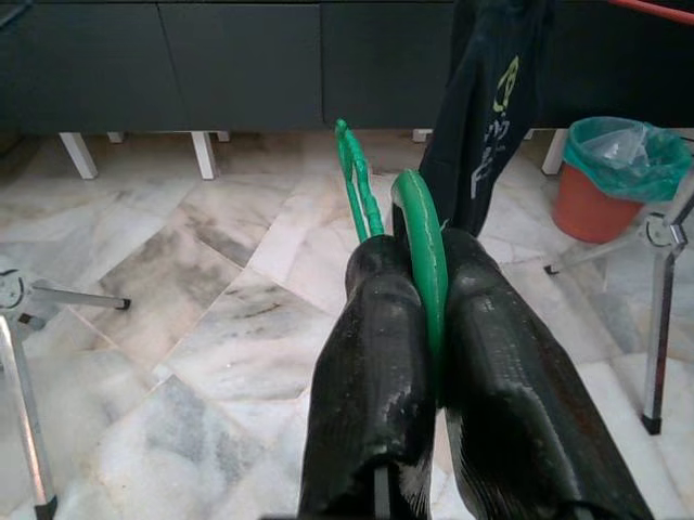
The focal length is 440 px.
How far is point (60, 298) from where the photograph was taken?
2.754 ft

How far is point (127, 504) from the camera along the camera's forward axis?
2.450 ft

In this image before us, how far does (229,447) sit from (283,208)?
73.6 centimetres

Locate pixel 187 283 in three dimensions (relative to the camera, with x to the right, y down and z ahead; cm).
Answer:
(-41.0, 7.3, 111.7)

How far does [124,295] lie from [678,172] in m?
1.38

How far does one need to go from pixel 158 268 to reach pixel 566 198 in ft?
3.80

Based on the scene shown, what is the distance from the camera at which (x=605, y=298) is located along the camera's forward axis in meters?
1.11

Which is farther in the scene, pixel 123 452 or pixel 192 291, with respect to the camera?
pixel 192 291

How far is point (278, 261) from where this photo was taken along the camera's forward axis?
1176mm

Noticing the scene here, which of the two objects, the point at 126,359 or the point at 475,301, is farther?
the point at 126,359

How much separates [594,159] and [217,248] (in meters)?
1.03

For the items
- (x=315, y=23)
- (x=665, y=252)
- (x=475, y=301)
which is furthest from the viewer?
(x=315, y=23)

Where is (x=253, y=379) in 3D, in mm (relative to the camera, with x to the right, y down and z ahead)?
(-196, 263, 916)

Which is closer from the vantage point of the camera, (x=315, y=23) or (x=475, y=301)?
(x=475, y=301)

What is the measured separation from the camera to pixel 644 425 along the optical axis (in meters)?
0.87

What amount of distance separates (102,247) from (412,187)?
1.33 metres

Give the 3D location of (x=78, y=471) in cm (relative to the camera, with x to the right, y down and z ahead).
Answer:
(-48.5, 39.3, 78.4)

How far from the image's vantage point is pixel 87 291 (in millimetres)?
1096

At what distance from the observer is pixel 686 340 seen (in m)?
1.01

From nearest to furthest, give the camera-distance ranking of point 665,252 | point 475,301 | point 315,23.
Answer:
point 475,301
point 665,252
point 315,23

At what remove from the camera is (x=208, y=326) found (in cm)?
101.6

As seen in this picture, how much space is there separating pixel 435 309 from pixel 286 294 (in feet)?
3.41

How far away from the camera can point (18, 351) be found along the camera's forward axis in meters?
0.70
